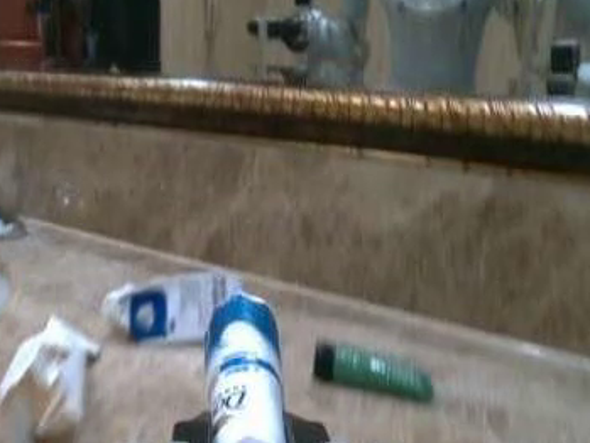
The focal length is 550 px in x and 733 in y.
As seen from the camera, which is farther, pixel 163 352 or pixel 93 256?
pixel 93 256

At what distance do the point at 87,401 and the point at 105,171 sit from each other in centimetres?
38.1

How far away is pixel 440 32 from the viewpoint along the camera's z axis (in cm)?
135.7

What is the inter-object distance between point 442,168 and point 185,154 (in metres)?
0.313

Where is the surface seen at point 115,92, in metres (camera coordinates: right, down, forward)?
(-0.242, -0.130, 0.722)

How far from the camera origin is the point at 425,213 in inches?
23.48

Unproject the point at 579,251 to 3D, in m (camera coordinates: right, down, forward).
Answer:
(0.259, 0.022, 0.548)

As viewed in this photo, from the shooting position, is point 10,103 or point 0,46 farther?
point 0,46

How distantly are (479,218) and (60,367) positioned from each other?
1.349 ft

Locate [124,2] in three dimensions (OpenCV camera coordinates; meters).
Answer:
(-0.555, -0.531, 1.748)

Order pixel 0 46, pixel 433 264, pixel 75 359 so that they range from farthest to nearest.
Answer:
pixel 0 46 → pixel 433 264 → pixel 75 359

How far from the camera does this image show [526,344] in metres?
0.575

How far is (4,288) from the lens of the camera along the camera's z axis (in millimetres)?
637

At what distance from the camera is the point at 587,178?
21.23 inches

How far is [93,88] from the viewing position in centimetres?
73.8

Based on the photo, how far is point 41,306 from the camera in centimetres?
57.3

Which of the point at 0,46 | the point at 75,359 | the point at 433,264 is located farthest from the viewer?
the point at 0,46

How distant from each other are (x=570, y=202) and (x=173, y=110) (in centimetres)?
44.4

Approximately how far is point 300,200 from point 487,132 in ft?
0.670

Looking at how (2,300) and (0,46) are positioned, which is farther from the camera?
(0,46)

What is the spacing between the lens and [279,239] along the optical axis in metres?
0.666

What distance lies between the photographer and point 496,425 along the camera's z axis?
45.4cm

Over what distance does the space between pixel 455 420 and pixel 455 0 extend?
1024 millimetres
